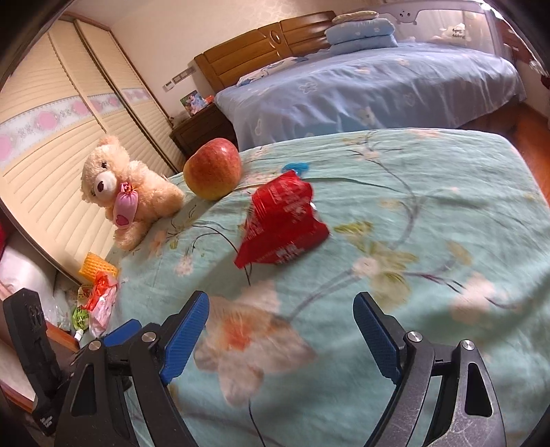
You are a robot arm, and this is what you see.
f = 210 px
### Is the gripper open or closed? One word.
Open

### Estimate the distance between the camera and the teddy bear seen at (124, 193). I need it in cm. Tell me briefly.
26.9 centimeters.

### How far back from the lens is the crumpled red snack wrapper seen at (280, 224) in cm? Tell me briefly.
Depth: 14.7 centimeters.

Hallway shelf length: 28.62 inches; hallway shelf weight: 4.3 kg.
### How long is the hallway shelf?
The hallway shelf is 28.62 inches long.

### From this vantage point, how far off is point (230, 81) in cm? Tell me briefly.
Depth: 160.4 centimeters.

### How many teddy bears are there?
There is one teddy bear.

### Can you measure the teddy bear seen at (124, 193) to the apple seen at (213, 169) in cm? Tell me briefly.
Looks like 16.9 centimeters.

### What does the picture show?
A gripper reaches over a light green floral sheet with a teddy bear, an apple and a red wrapper on it, in a bedroom with another bed behind.

